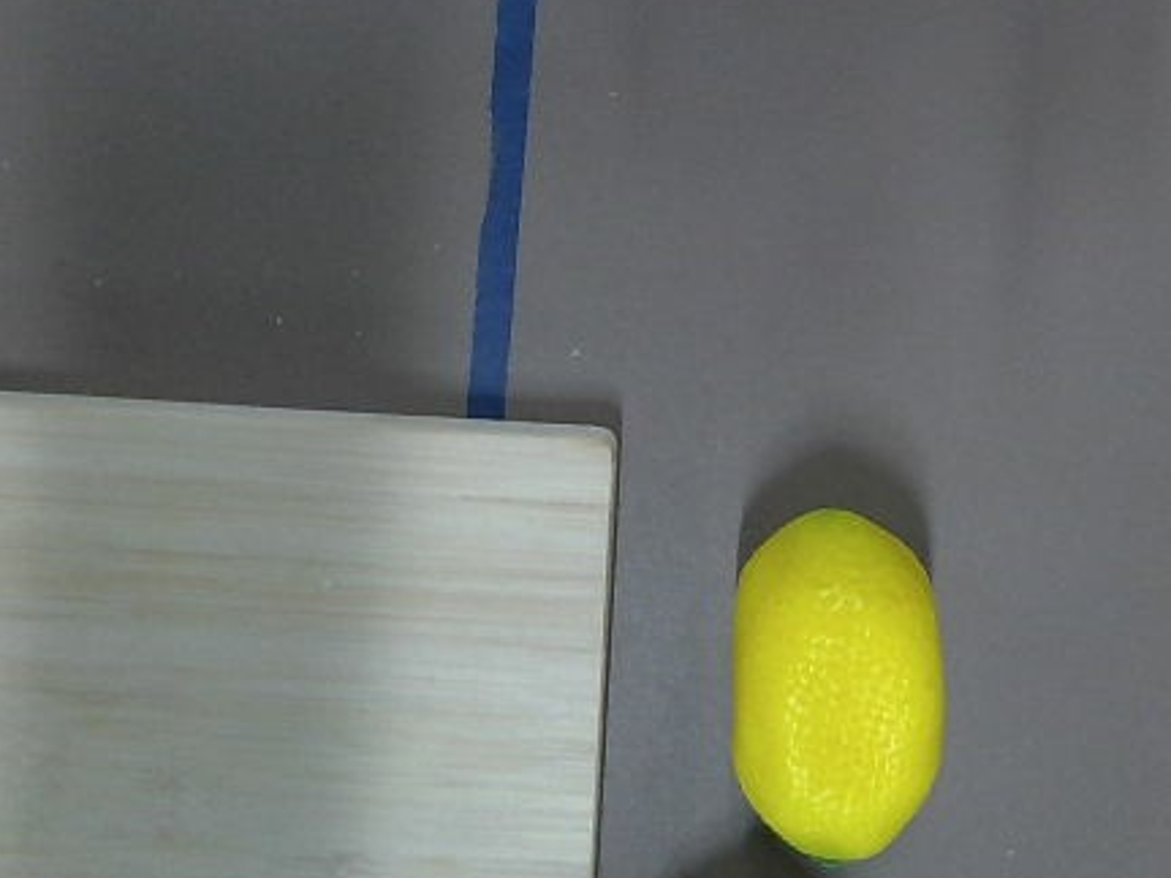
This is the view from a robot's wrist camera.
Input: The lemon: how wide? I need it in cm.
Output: Roughly 4.9 centimeters
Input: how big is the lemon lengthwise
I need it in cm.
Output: Roughly 8.3 centimeters
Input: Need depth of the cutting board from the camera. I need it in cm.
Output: Roughly 32.0 centimeters
